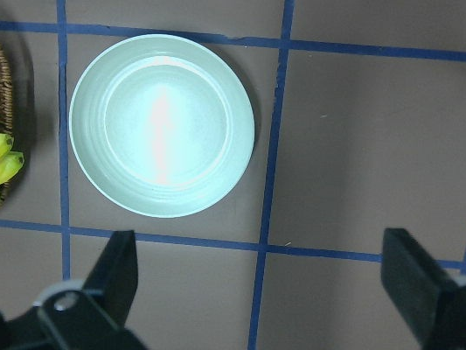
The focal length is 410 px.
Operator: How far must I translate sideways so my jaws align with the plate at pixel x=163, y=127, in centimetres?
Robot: 9.1 centimetres left.
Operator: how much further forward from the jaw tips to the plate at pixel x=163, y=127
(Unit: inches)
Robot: Around 11.6 inches.
